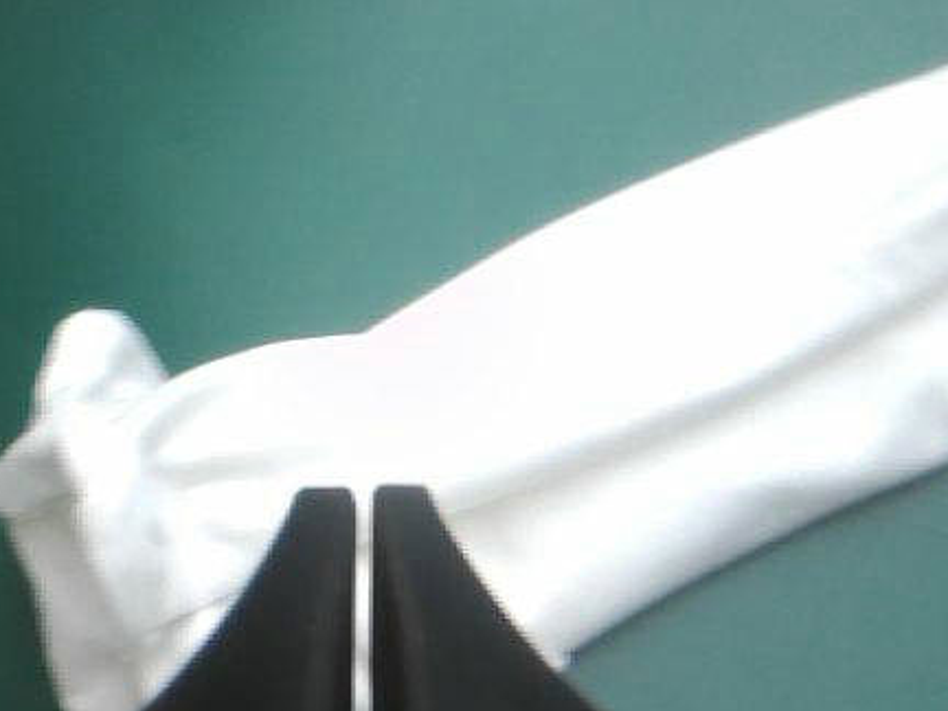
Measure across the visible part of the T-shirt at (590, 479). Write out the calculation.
True size ≈ 13.0 cm
Endpoints: (520, 243), (630, 613)
Apparent size = √((630 - 520)² + (613 - 243)²) = 386 px
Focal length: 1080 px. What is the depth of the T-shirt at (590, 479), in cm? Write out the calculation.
Depth = focal length × true size / apparent size = 1080 × 13.0 / 386 = 36.4 cm
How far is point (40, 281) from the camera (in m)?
0.408
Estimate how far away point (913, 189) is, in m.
0.382
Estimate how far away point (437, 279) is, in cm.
39.0
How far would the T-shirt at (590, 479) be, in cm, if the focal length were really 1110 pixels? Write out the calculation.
Depth = focal length × true size / apparent size = 1110 × 13.0 / 386 = 37.4 cm
